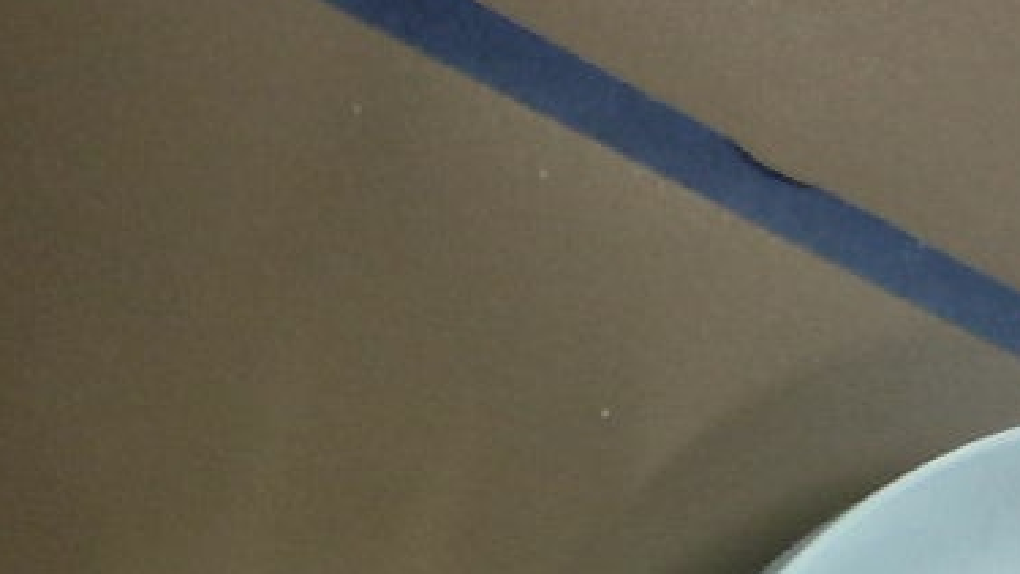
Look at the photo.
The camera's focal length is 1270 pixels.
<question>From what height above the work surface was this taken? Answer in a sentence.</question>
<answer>The camera is at 16.9 centimeters.</answer>
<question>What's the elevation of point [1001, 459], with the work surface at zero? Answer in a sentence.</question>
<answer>Its height is 1.8 centimeters.</answer>
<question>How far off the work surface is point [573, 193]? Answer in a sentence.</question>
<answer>It's 0.0 centimeters up.</answer>
